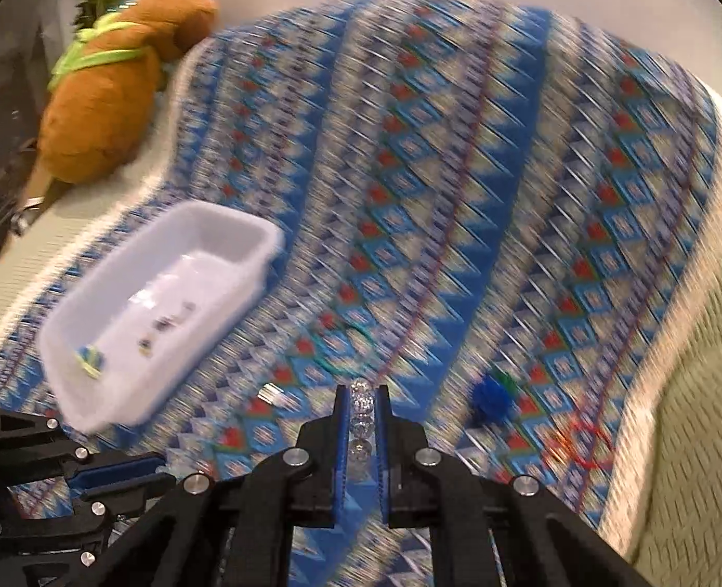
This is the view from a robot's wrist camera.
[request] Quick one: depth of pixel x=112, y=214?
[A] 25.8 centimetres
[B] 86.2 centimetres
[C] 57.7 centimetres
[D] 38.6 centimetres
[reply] D
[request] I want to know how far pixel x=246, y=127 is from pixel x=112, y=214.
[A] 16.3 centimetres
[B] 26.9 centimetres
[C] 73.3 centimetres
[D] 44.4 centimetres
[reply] B
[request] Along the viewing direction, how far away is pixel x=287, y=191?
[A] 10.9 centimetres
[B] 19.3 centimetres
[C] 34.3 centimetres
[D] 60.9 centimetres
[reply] C
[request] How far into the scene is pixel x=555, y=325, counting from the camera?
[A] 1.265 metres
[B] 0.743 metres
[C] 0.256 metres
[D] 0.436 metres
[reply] C
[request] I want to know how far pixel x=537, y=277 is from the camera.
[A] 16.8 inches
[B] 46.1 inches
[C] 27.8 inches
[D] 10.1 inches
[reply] D
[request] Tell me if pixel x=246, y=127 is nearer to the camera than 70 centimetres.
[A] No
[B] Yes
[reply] B
